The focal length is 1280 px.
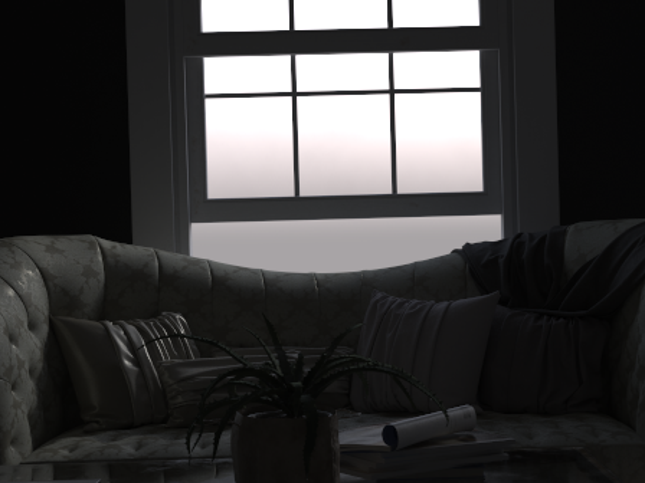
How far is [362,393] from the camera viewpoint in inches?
184

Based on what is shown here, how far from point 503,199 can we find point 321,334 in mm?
1122

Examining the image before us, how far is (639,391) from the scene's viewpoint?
4.18m

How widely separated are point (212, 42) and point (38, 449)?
81.1 inches

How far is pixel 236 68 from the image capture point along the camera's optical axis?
5.62 m

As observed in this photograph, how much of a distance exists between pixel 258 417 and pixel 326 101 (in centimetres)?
329

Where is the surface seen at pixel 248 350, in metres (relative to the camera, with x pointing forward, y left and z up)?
(4.82, 0.28, -0.41)

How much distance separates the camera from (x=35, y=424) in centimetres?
434

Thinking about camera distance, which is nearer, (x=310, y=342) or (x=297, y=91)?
(x=310, y=342)

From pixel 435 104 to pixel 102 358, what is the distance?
6.40 feet

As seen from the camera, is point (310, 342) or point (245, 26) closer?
point (310, 342)

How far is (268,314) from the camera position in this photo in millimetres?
4961

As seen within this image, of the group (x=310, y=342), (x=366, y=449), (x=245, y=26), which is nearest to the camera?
(x=366, y=449)

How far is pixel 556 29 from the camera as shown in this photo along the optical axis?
5622 millimetres

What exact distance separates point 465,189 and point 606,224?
93 cm

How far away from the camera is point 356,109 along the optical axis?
221 inches

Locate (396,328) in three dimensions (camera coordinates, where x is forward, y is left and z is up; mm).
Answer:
(4657, -272, -319)

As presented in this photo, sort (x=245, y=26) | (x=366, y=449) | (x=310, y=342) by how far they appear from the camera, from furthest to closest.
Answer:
(x=245, y=26), (x=310, y=342), (x=366, y=449)

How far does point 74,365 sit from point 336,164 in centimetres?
162

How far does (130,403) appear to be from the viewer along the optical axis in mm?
4466

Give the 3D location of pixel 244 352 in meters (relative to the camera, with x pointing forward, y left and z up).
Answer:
(4.82, 0.29, -0.42)

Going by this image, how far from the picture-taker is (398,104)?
5606mm
